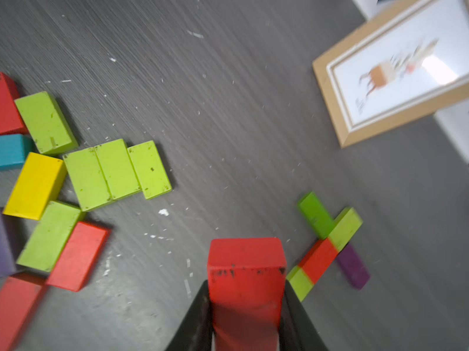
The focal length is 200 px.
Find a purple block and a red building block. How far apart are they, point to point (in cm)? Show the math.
Purple block: at (349, 261), depth ≈ 27.9 cm
Red building block: at (318, 259), depth ≈ 26.5 cm
Offset across the image ≈ 5.1 cm
Depth offset = 27.9 - 26.5 = 1.4 cm
Straight-line distance = sqrt(offset across the image^2 + depth offset^2) = sqrt(5.1^2 + 1.4^2) = 5.3 cm
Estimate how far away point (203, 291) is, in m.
0.08
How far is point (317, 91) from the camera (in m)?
0.33
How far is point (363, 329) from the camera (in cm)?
28.2
